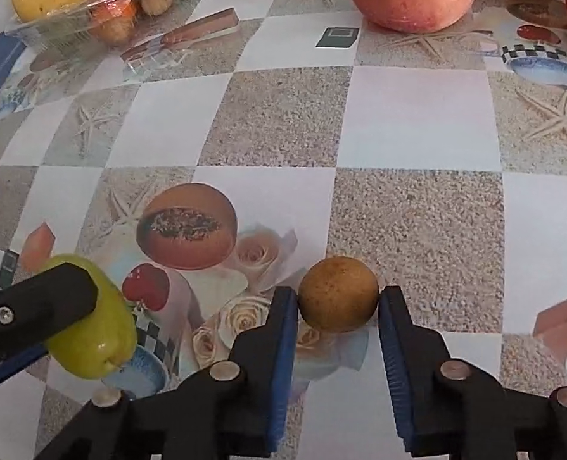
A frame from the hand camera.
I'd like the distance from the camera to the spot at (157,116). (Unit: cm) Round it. Approximately 20 cm.
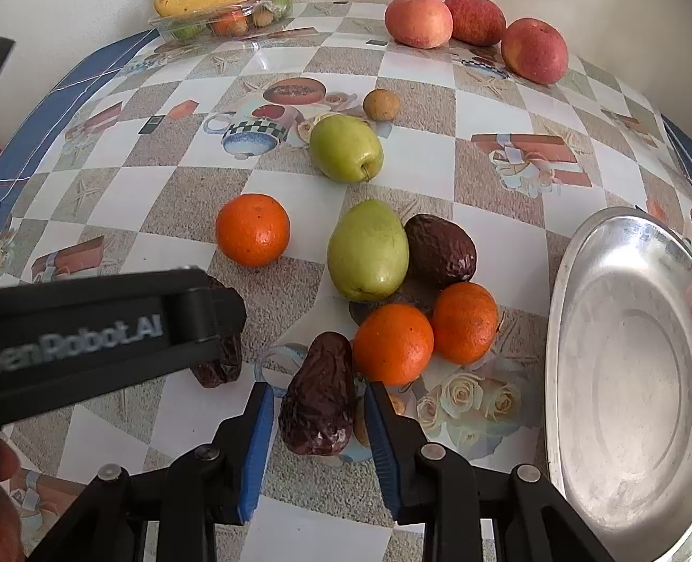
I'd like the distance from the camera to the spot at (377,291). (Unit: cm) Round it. Approximately 14 cm.
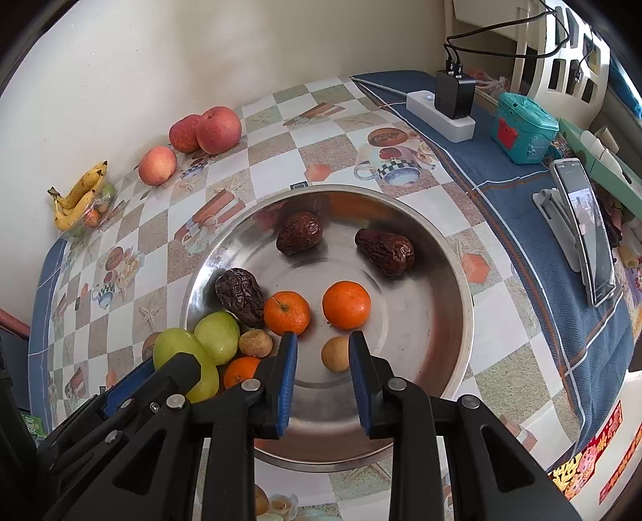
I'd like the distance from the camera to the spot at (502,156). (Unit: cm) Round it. Approximately 24 cm.
